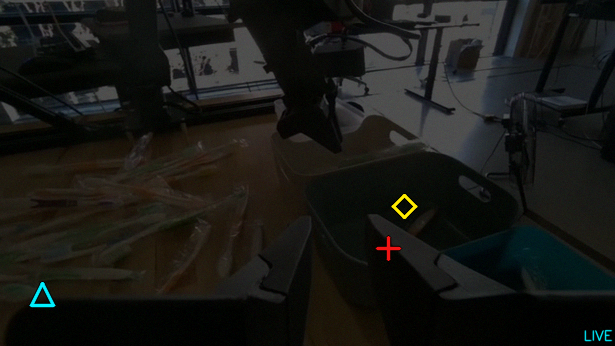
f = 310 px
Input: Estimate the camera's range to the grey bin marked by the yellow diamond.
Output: Roughly 427 millimetres from the viewpoint.
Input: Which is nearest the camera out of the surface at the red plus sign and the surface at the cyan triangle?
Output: Pretty sure it's the surface at the red plus sign.
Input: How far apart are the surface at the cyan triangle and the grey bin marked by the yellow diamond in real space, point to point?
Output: 424 millimetres
